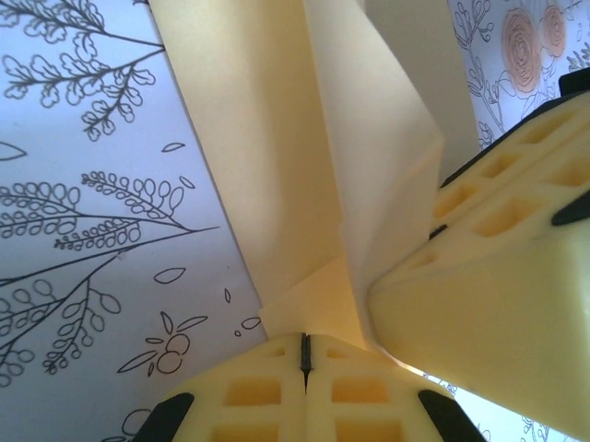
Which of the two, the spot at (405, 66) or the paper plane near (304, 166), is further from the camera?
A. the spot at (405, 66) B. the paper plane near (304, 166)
A. the spot at (405, 66)
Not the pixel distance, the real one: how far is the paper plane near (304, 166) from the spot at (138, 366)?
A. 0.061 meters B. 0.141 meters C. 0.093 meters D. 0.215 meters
A. 0.061 meters
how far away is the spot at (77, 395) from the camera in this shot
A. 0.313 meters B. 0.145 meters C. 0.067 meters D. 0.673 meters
C. 0.067 meters
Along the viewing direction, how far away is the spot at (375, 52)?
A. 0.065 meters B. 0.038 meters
A. 0.065 meters
